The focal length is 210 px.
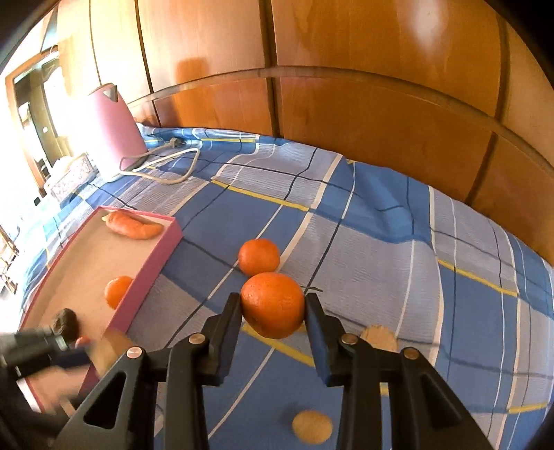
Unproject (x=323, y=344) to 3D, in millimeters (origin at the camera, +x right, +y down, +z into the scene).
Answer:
(21, 41, 77)

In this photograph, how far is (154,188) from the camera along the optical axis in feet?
1.105

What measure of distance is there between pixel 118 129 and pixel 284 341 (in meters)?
0.527

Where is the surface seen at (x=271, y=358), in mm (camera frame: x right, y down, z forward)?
(-1, 95, 154)

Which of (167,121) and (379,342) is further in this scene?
(167,121)

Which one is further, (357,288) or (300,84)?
(300,84)

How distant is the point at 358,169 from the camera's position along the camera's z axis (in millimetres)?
302

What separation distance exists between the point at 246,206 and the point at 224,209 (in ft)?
0.096

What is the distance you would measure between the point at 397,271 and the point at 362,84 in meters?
0.272

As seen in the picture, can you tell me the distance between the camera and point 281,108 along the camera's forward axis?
1.108 ft

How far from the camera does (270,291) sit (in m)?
0.110

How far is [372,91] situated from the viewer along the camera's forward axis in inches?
9.30

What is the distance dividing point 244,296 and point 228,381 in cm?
8.8

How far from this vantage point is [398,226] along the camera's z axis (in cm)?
22.0

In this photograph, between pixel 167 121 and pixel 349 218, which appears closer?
pixel 349 218

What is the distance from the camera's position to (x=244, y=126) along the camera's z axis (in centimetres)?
39.5

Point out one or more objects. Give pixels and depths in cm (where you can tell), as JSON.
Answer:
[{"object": "pale wood chip", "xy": [379, 338], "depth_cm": 13.4}, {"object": "carrot", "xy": [133, 225], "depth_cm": 24.0}, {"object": "wooden headboard", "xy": [346, 87], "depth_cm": 25.2}, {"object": "pink kettle", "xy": [116, 128], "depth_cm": 33.6}, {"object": "dark brown fruit", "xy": [66, 322]}, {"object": "bedspread", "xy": [381, 242], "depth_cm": 22.0}]

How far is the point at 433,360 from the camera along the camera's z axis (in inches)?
4.56
